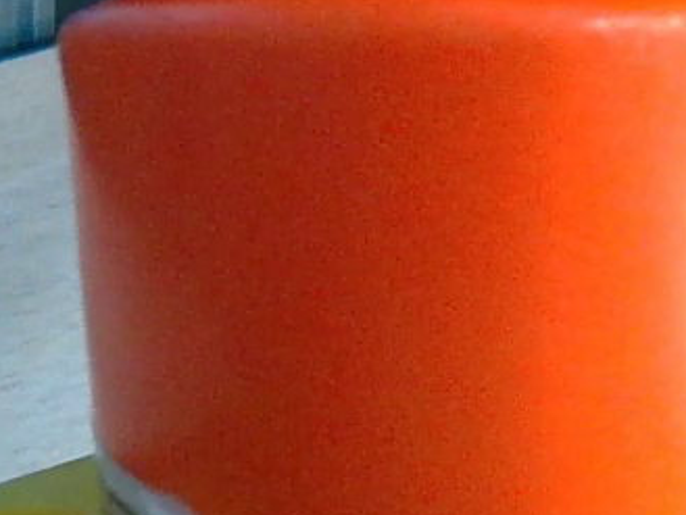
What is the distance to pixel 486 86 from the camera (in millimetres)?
41

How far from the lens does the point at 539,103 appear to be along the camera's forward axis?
1.62 inches

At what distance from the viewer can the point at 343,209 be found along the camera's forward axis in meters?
0.044

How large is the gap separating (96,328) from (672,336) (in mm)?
38

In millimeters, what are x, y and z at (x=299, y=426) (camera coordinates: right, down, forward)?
(-2, 10, 48)

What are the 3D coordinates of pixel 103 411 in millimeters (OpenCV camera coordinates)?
(-16, 10, 60)

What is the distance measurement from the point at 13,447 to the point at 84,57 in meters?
0.326

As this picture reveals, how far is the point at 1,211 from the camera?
1.539ft

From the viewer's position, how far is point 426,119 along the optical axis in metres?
0.042

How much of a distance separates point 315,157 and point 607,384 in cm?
2.1

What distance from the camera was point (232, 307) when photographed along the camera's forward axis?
0.159 ft

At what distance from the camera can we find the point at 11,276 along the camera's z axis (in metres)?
0.428

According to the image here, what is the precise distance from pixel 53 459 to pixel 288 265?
327 millimetres

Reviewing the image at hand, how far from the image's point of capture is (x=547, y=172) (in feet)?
0.138

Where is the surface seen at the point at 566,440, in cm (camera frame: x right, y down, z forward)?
(1.3, 1.0, 4.6)

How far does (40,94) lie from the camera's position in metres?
0.586
